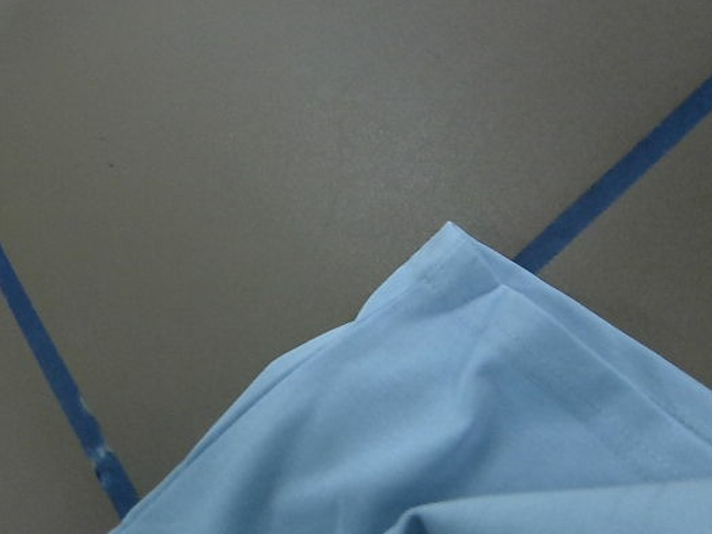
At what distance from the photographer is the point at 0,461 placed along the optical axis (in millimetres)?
250

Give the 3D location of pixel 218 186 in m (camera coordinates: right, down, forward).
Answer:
(-0.063, -0.037, 0.284)

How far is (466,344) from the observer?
20.0 cm

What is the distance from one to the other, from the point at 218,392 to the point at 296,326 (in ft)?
0.127

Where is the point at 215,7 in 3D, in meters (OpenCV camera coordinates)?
(-0.078, -0.143, 0.342)

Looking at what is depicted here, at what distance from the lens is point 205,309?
25.6 cm

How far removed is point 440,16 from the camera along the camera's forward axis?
0.292 meters

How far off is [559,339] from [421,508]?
6.6 centimetres

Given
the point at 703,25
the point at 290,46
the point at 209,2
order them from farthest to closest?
the point at 209,2 > the point at 290,46 > the point at 703,25

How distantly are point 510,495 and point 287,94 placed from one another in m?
0.203

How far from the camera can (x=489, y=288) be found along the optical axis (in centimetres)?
20.7

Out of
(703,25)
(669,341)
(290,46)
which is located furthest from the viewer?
(290,46)

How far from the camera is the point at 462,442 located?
18.6cm

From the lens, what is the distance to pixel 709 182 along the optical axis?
0.223 metres

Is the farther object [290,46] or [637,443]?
[290,46]

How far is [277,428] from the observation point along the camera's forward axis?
8.06 inches

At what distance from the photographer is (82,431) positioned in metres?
0.246

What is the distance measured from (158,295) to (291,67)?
0.128 metres

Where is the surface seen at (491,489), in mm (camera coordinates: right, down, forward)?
(39, 64, 183)

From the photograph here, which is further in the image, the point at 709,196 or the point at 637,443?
the point at 709,196

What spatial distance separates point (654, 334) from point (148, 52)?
28.7cm

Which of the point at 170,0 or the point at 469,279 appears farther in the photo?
the point at 170,0

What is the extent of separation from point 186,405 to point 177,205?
96mm
